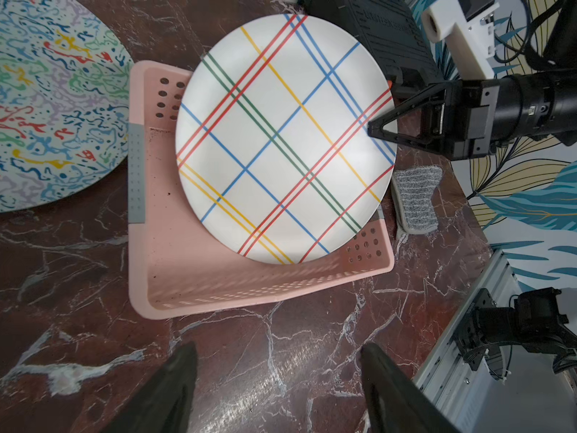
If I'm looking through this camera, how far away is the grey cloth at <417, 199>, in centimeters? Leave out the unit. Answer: 50.4
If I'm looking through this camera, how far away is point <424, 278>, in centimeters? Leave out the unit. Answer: 49.6
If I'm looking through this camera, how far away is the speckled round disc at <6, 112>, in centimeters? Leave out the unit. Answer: 20.7
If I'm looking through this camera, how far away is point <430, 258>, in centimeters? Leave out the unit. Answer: 52.7
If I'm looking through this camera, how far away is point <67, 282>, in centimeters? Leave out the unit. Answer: 20.4
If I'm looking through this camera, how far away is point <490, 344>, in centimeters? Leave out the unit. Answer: 49.8
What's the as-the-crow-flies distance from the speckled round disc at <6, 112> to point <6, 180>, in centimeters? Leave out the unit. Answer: 6.3
